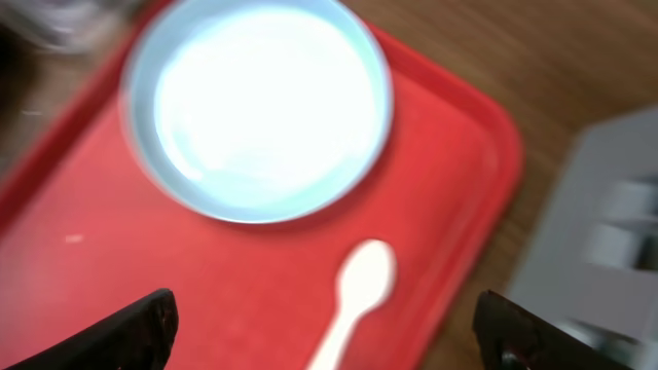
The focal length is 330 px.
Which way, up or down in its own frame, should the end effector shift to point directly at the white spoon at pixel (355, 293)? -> Down.
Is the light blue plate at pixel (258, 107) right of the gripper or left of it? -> Left.
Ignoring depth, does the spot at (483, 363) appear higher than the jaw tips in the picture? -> No.
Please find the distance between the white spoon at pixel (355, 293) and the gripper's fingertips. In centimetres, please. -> About 14.3 cm.
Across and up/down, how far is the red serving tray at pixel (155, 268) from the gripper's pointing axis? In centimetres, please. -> 12.0 cm left; 8.0 cm down.
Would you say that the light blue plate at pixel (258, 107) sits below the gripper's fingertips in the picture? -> No.
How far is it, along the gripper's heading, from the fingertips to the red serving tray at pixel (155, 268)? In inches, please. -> About 4.5 in.
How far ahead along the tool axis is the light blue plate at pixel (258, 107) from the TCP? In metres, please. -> About 0.181 m.
